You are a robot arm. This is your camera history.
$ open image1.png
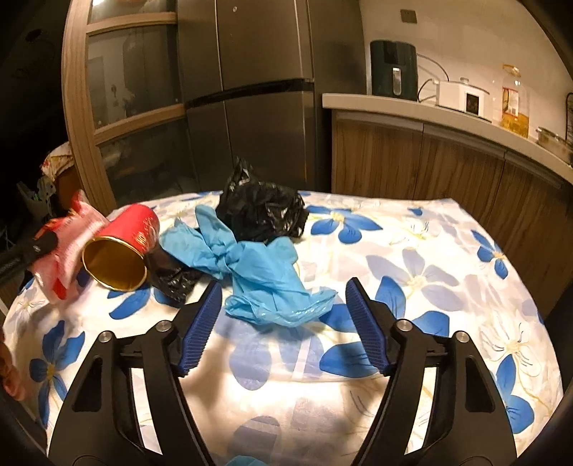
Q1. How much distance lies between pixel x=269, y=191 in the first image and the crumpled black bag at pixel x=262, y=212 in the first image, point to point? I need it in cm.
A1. 2.0 cm

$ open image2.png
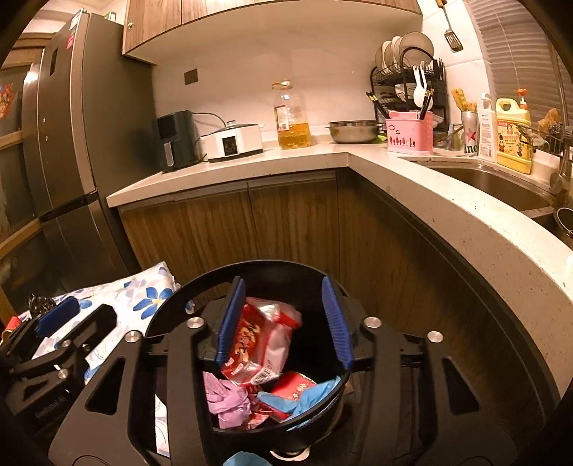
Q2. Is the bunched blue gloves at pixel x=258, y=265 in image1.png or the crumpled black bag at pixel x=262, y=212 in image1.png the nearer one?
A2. the bunched blue gloves

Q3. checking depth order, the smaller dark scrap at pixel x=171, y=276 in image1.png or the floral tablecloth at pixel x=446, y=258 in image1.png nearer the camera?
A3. the smaller dark scrap

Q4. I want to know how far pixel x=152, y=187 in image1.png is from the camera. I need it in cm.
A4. 100.9 cm

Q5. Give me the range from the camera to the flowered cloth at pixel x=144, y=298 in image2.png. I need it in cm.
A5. 36.5 cm

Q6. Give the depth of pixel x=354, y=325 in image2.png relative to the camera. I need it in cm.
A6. 7.8 cm

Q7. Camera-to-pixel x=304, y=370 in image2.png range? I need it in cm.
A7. 30.6 cm

